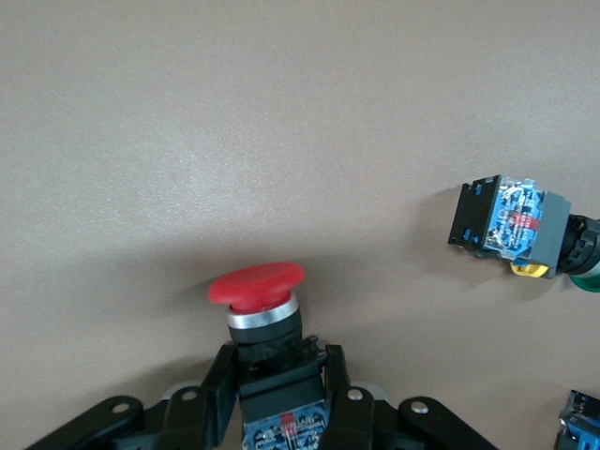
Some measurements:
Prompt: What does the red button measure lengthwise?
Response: about 3.6 centimetres

